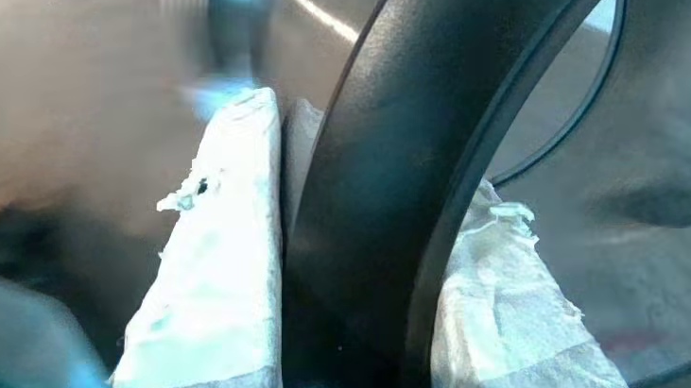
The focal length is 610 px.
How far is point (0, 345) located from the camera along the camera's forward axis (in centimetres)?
55.6

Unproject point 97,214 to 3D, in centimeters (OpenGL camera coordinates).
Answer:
(-33.5, -2.8, -79.4)

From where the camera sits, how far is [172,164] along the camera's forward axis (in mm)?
791

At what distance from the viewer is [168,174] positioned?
79.2 cm

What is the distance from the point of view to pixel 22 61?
0.75 meters

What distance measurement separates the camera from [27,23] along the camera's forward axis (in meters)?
0.74

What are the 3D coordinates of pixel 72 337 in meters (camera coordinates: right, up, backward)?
(-0.259, -0.136, -0.562)

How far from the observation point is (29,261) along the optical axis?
66.6 cm

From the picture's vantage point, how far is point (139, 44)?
0.76 meters

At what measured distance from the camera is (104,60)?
763 mm

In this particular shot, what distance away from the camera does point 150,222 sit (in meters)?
0.80
